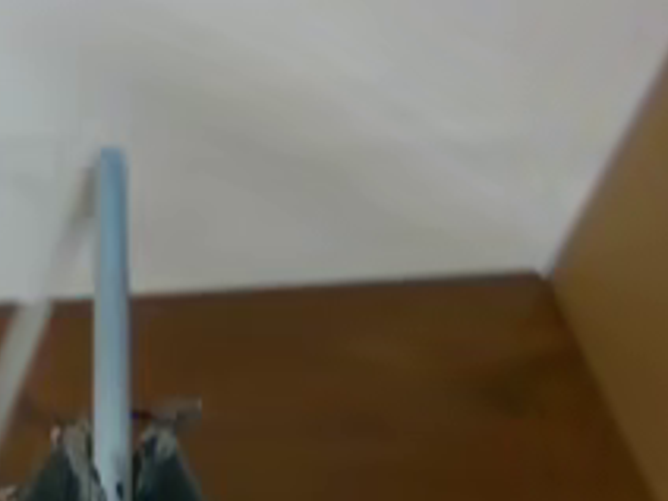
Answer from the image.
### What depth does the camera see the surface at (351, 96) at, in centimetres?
~60.1 centimetres

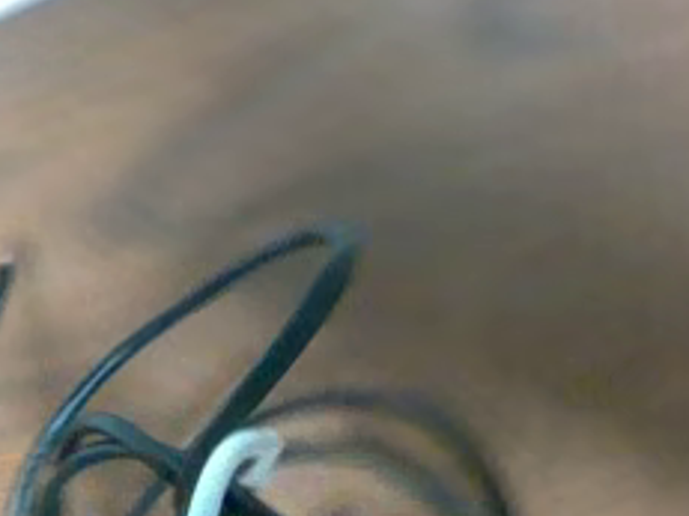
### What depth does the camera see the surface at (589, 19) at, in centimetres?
~33.9 centimetres

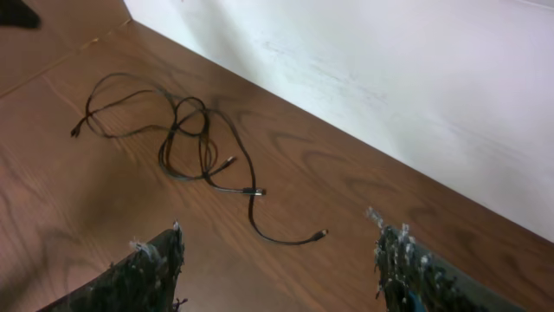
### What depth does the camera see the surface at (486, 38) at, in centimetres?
~34.2 centimetres

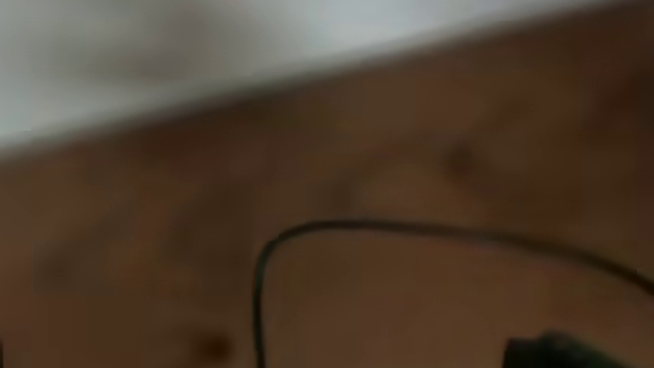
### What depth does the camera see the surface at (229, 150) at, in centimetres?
~41.0 centimetres

